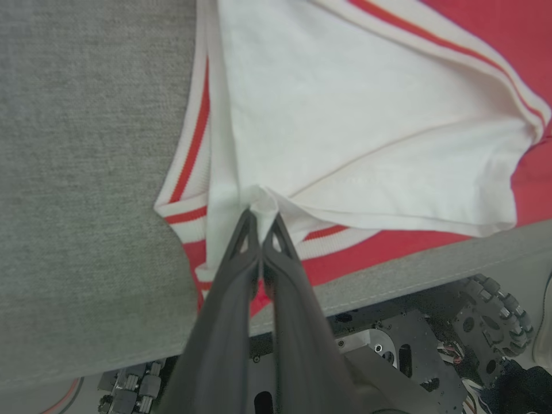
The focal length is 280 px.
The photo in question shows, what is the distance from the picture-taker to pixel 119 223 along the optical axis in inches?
4.19

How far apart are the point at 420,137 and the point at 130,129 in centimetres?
12.7

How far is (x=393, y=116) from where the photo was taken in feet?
0.425

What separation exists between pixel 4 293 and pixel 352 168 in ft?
0.497

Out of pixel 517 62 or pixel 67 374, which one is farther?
pixel 517 62

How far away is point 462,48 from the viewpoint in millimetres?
126

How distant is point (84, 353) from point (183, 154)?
9.6cm

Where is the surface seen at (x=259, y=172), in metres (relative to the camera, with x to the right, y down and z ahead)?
(-0.007, -0.014, 0.112)

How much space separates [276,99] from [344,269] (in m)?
0.090

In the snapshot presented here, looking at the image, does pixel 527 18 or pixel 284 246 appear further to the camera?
pixel 527 18

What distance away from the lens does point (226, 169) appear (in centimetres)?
10.9

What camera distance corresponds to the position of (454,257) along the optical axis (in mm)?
184

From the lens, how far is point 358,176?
0.129 meters

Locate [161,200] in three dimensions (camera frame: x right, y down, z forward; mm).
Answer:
(-46, -3, 109)

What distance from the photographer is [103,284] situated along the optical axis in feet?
0.361

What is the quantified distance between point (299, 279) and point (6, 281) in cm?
11.2

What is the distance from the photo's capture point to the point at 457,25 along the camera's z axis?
0.127m

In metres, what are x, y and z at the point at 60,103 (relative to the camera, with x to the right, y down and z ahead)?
(-0.076, -0.037, 0.090)

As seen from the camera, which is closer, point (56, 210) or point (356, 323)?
point (56, 210)

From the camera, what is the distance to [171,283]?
0.120m

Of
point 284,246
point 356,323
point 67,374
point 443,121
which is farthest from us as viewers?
point 356,323

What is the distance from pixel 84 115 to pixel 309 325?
10.1 centimetres

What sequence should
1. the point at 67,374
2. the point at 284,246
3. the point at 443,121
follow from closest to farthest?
the point at 284,246
the point at 67,374
the point at 443,121
